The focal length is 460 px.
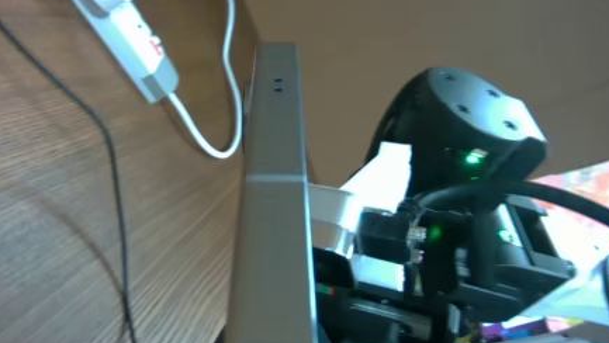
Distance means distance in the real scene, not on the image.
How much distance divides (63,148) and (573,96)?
846 mm

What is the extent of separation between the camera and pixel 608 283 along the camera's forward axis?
294mm

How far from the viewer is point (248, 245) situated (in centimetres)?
7.6

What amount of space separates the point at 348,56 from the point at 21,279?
73.2cm

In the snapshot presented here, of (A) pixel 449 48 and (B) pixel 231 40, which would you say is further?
(A) pixel 449 48

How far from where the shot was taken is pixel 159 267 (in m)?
0.407

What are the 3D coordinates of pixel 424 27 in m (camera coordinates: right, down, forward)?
(0.214, -0.261, 0.852)

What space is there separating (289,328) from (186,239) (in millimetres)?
416

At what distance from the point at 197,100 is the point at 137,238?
0.795 feet

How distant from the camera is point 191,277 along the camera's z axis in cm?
45.1

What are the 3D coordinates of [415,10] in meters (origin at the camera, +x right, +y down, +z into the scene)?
(0.198, -0.289, 0.846)

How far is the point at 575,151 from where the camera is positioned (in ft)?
2.905

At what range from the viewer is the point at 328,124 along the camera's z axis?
94.4 centimetres

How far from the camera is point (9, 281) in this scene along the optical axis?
26.5cm

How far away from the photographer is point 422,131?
22.8 cm

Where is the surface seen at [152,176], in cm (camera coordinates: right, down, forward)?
(-15.1, 0.5, 44.1)

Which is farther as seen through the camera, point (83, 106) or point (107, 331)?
point (83, 106)

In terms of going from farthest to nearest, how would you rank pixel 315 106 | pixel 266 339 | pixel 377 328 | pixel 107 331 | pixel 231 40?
pixel 315 106, pixel 231 40, pixel 107 331, pixel 377 328, pixel 266 339

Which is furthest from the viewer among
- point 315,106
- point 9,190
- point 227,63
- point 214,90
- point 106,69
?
point 315,106

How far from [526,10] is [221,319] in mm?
723

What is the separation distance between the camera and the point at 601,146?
0.878m

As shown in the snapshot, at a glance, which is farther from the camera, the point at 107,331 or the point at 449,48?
the point at 449,48

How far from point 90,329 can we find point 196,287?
5.73 inches
